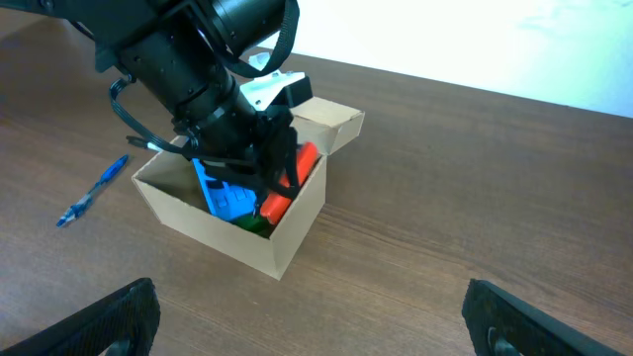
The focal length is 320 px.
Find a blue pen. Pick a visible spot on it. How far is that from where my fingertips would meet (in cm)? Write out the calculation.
Where the fingertips would meet: at (313, 294), depth ≈ 9.5 cm
Blue pen: at (77, 209), depth ≈ 46.2 cm
Ahead = object depth - fingertip depth = 46.2 - 9.5 = 36.7 cm
Right of the fingertips ≈ -34.3 cm
Down from the fingertips ≈ 1.2 cm
Total distance = √(ahead² + right² + down²) = √(36.7² + (-34.3)² + 1.2²) = 50.2 cm
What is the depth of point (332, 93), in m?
0.654
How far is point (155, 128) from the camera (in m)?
0.586
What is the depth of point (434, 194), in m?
0.484
